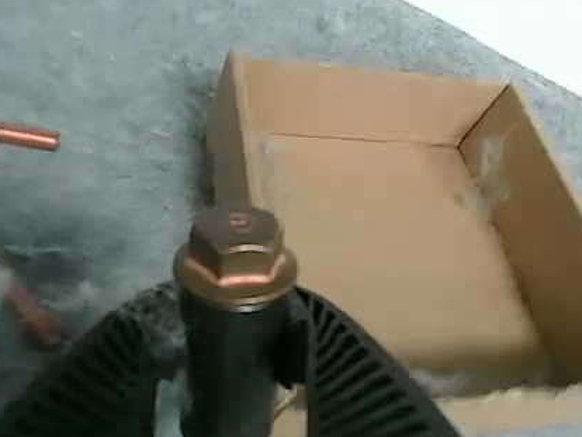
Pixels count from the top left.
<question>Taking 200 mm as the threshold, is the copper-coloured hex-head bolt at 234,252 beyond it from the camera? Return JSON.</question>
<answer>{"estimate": false}</answer>
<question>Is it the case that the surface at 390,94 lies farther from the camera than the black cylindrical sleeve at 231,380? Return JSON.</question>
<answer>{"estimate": true}</answer>
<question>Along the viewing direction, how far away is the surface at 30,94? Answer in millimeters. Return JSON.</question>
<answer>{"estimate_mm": 289}</answer>
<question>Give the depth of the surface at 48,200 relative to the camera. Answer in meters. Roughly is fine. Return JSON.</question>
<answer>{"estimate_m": 0.26}</answer>
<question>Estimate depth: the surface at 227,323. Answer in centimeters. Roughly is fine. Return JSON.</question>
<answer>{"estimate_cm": 11}</answer>
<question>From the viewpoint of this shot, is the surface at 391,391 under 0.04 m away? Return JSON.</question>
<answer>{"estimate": false}</answer>
